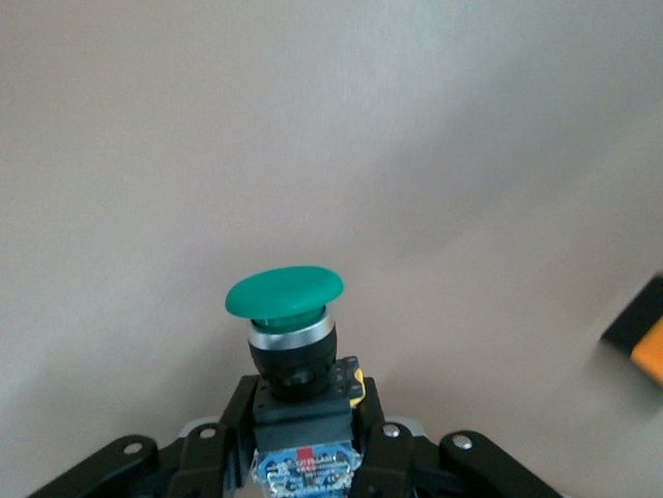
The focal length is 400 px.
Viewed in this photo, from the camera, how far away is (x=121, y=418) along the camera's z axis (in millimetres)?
302

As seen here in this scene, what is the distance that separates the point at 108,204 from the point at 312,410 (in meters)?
0.23

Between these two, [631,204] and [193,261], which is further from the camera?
[631,204]

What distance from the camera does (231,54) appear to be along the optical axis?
0.27 m

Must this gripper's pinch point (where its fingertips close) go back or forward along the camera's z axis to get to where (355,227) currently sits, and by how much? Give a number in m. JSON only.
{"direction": "forward", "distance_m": 0.131}

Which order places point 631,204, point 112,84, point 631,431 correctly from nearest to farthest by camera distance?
point 112,84 < point 631,204 < point 631,431

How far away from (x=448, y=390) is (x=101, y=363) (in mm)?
267

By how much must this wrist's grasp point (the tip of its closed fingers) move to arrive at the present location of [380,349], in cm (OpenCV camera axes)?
(4.7, 1.6, 14.7)

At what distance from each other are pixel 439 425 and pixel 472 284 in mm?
119

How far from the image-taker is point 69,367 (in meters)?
0.29

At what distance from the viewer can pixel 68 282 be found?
284 millimetres

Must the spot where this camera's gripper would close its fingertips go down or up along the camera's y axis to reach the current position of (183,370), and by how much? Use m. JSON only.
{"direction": "down", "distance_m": 0.031}

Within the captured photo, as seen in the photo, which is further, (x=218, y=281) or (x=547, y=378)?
(x=547, y=378)

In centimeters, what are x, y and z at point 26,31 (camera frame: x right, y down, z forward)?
(-19.9, -14.1, 25.8)

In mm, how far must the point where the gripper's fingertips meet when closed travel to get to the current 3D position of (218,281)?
153

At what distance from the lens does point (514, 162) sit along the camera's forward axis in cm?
29.7

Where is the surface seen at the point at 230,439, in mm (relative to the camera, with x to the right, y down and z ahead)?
(-31, 56, 119)

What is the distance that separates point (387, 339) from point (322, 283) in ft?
0.65

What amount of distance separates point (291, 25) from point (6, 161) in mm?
214

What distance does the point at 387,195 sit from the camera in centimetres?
29.3

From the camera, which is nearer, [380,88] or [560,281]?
[380,88]

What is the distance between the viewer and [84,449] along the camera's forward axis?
301 mm

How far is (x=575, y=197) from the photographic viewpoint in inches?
12.00

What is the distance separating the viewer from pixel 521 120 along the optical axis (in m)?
0.29

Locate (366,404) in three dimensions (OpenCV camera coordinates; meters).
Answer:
(0.011, 0.051, 0.133)

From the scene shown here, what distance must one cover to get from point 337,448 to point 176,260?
20.4 cm

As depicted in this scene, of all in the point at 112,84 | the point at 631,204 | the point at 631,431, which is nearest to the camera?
the point at 112,84
